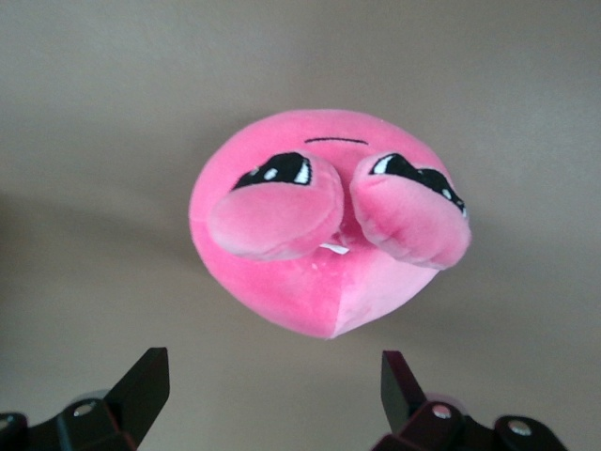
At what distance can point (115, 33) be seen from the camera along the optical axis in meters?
0.296

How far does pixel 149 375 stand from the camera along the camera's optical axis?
5.17 inches

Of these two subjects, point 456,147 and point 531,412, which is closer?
point 456,147

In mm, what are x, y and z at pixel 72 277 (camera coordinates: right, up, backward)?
(-224, -49, -351)

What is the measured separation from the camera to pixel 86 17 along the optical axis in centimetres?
29.3

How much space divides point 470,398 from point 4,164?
50.4 centimetres

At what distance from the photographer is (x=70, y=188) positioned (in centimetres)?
32.9

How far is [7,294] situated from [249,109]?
0.992 feet

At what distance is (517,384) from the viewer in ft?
1.211

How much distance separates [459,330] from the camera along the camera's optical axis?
1.166ft

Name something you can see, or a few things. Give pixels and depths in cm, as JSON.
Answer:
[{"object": "toy", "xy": [319, 235], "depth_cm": 13.9}]

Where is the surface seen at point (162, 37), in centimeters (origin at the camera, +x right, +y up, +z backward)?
(-11.5, 15.6, -29.6)

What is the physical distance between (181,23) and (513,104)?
0.282 meters

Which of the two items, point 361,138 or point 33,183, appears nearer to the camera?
point 361,138

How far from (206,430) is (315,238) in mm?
351

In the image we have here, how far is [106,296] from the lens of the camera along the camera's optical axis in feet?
1.166

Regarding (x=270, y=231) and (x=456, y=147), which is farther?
(x=456, y=147)

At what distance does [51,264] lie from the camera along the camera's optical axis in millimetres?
348
